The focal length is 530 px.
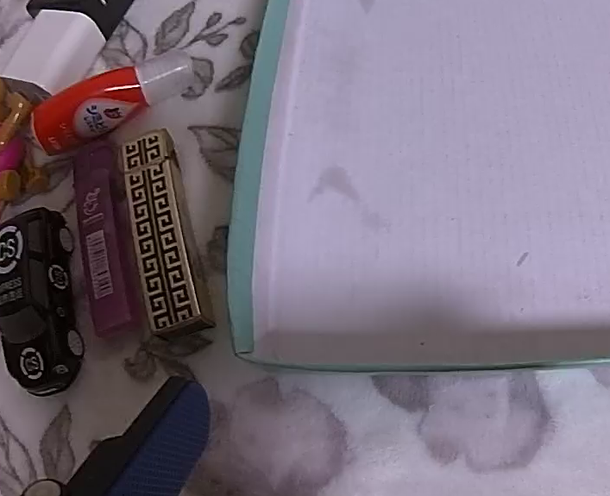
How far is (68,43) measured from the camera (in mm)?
219

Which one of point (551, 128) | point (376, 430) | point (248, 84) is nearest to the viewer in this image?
point (376, 430)

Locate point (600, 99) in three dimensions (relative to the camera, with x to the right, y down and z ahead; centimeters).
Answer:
(12.0, -6.2, 18.8)

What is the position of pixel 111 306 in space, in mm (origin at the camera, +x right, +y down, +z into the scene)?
(-72, 21, 186)

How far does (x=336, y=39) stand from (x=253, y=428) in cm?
16.0

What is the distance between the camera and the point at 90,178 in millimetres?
206

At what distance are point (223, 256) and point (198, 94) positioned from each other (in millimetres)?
77

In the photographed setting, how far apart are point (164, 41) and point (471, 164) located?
0.157m

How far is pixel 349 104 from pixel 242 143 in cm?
5.4

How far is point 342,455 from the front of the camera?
0.164 meters

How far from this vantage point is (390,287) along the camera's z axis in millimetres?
178

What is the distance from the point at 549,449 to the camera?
152 millimetres

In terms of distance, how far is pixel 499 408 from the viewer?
16.0 cm

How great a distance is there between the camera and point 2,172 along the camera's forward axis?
20.5 centimetres

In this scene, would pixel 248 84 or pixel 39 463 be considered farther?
pixel 248 84

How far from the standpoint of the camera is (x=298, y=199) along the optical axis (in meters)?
0.195

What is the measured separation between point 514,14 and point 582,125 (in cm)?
6.4

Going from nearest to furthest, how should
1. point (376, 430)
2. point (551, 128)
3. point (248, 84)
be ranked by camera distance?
point (376, 430), point (551, 128), point (248, 84)

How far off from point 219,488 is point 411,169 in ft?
0.437

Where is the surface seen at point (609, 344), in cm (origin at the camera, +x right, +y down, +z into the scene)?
(10.2, 3.5, 15.7)

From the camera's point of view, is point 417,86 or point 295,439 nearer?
point 295,439

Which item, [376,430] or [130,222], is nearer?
[376,430]

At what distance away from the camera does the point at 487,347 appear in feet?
0.544
